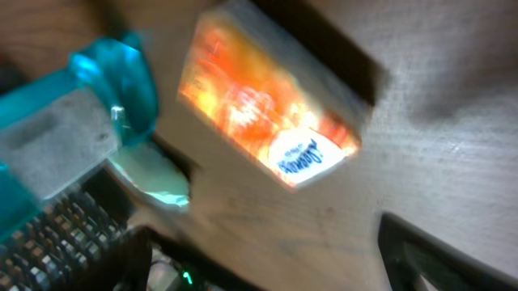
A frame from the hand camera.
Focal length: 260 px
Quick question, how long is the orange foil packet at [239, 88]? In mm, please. In real life, the orange foil packet at [239, 88] is about 70 millimeters long.
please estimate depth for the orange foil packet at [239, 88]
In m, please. Along the camera's viewing axis, the orange foil packet at [239, 88] is 0.099 meters out.
